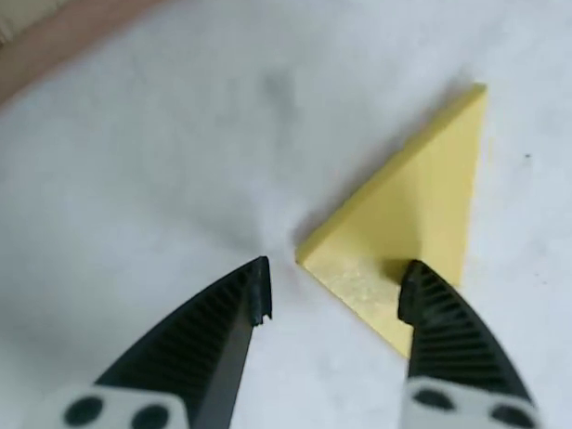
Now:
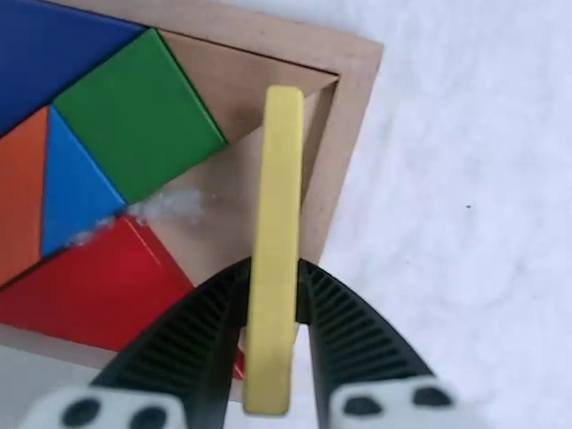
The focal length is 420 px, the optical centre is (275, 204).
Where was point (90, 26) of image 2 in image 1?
out of view
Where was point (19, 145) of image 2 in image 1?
out of view
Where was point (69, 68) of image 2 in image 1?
out of view
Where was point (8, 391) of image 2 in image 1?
out of view
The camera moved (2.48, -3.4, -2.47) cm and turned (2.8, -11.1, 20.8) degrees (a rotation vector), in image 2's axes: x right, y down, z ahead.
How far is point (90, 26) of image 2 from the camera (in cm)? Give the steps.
Same point in image 1: out of view, so can't triangulate
Estimated depth ≈ 10.8 cm
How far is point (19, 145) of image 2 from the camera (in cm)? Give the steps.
Same point in image 1: out of view, so can't triangulate
Estimated depth ≈ 11.9 cm
